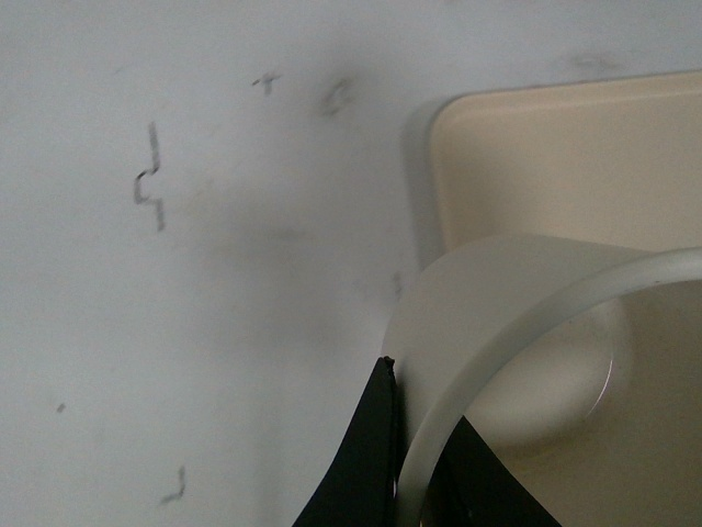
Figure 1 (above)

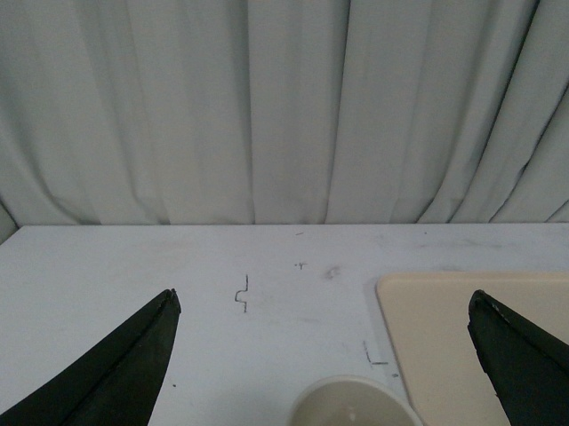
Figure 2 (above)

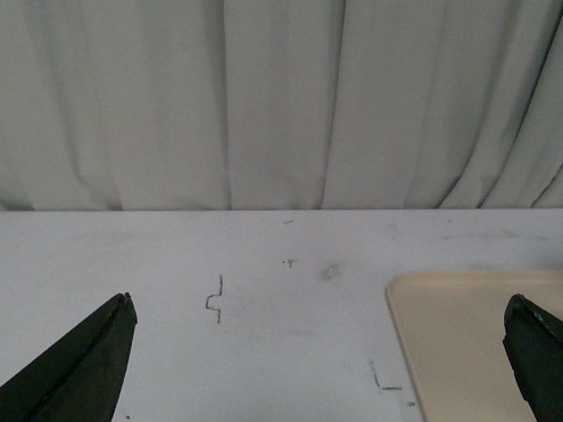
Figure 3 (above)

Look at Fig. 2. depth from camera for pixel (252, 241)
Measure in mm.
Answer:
564
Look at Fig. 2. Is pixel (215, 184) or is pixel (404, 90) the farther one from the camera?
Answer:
pixel (215, 184)
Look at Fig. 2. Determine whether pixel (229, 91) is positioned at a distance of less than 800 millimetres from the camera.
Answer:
Yes.
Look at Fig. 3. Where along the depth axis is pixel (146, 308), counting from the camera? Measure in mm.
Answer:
445
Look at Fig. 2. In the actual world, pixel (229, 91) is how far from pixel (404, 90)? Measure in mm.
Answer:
223
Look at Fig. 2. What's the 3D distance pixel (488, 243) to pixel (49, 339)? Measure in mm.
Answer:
624
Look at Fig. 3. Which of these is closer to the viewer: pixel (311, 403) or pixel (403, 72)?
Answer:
pixel (311, 403)
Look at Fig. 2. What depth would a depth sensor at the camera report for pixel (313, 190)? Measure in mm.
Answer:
548
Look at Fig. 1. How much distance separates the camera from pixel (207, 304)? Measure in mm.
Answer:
247
